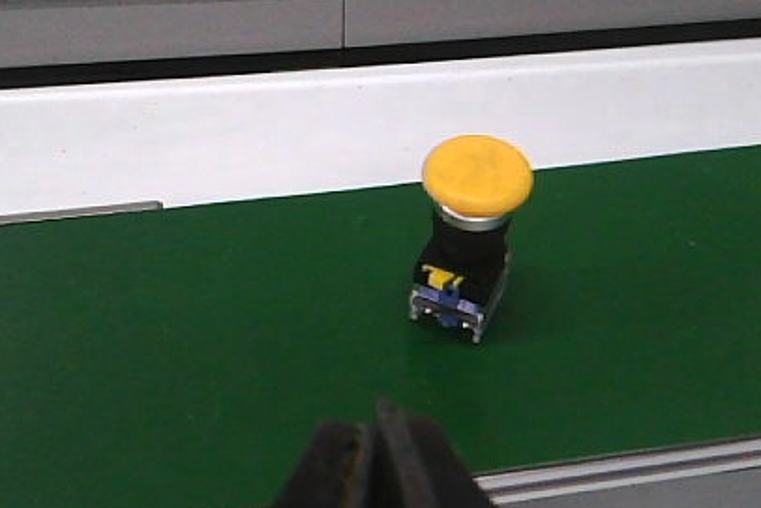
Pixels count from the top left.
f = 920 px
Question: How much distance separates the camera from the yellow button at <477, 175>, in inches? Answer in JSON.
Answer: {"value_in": 12.1}

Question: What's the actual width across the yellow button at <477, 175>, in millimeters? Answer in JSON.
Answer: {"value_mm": 36}

